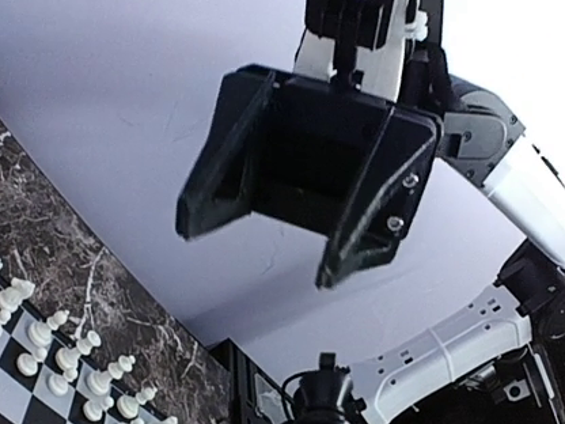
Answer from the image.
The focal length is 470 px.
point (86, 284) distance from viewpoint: 437 millimetres
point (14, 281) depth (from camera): 287 millimetres
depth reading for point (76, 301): 405 millimetres
